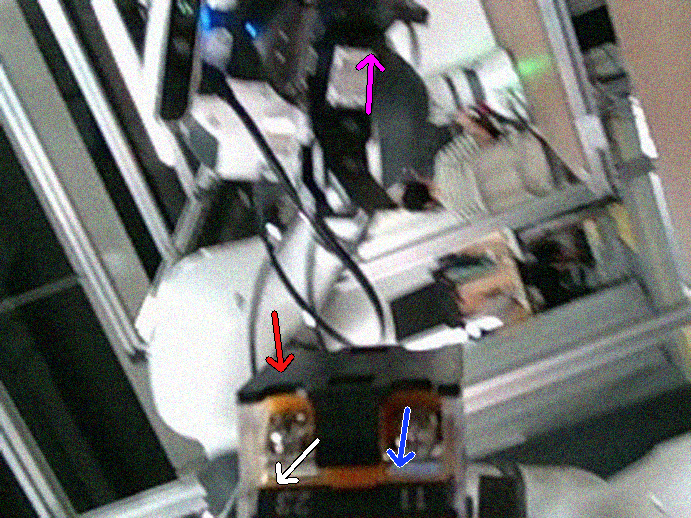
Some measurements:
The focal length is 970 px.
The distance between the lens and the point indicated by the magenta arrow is 18.0 inches.
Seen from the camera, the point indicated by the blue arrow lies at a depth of 5.2 inches.
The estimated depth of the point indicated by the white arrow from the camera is 5.2 inches.
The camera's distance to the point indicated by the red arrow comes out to 5.7 inches.
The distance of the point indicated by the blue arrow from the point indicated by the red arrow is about 1.0 inches.
